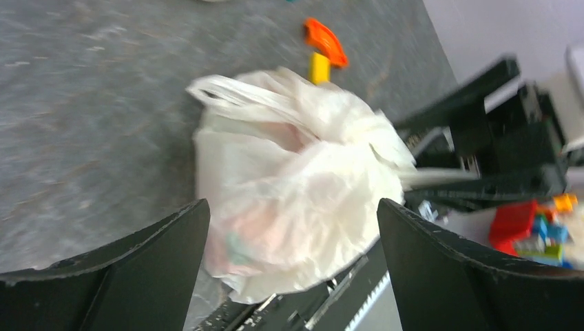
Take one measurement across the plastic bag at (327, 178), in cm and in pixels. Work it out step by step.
Real size ≈ 20.3 cm
Opposite edges: (198, 193), (415, 169)
Apparent size = √((415 − 198)² + (193 − 169)²) = 218 px
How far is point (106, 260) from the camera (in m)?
0.074
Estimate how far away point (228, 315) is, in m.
0.325
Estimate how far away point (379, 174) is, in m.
0.265
